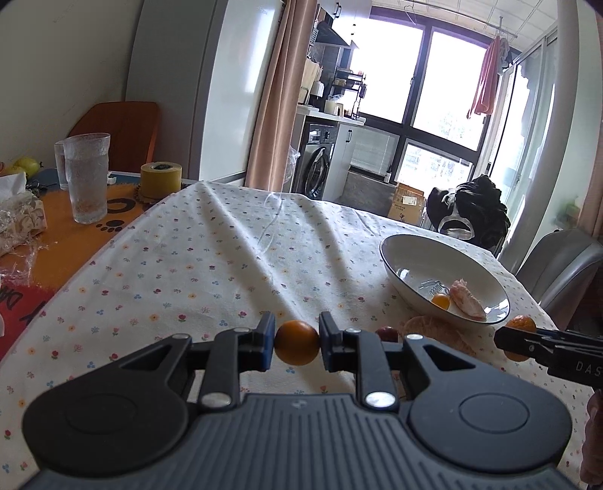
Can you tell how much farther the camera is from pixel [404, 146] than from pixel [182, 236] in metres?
about 2.266 m
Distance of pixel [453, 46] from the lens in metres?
about 1.920 m
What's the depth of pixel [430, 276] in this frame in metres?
about 0.392 m
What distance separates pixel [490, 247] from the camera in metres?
about 1.141 m
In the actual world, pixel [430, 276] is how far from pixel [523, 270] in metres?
about 1.118 m
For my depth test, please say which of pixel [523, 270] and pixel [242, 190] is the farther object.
pixel [523, 270]
